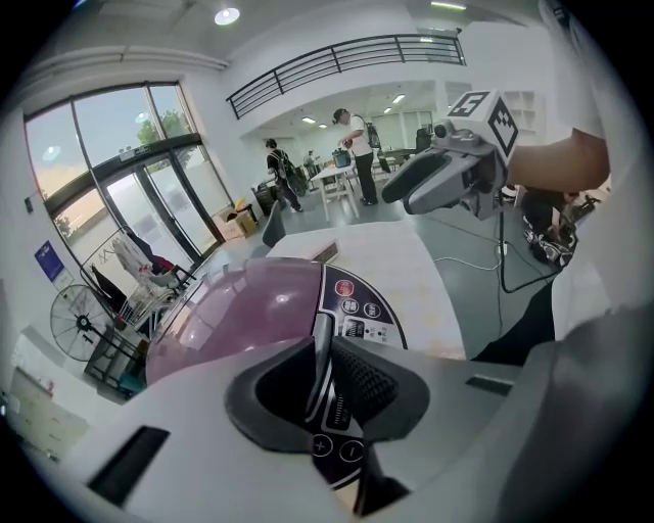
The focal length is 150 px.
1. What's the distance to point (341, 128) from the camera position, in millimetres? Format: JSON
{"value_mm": 5147}
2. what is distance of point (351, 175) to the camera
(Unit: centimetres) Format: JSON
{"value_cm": 280.3}
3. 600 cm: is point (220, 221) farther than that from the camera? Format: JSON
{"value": false}
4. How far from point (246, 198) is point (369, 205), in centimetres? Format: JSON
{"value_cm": 329.2}
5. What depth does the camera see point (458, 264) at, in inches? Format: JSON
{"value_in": 47.1}
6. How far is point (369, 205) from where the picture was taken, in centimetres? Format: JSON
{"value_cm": 269.5}
